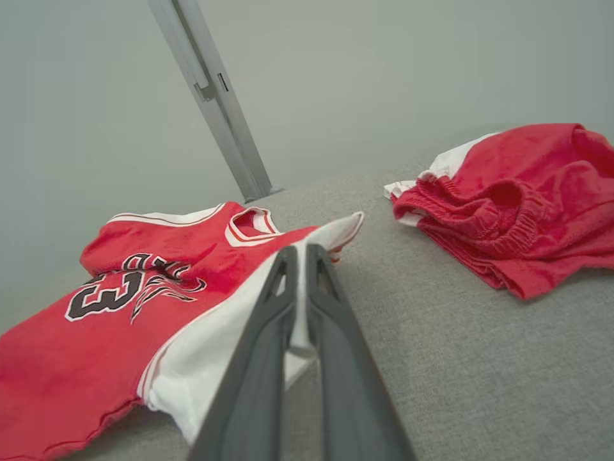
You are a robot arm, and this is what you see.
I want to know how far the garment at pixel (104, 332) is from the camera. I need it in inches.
The distance between the lens and the garment at pixel (104, 332) is 10.1 in.

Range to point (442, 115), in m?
Point (442, 115) has a depth from the camera of 0.697 m.

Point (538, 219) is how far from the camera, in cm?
From the viewpoint of this photo, point (538, 219) is 20.9 cm away.

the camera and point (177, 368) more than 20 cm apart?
No.

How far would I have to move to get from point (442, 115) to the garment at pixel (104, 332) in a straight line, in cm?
The straight-line distance between point (442, 115) and the garment at pixel (104, 332) is 72.5 cm.

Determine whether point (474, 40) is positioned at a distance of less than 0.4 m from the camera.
No.

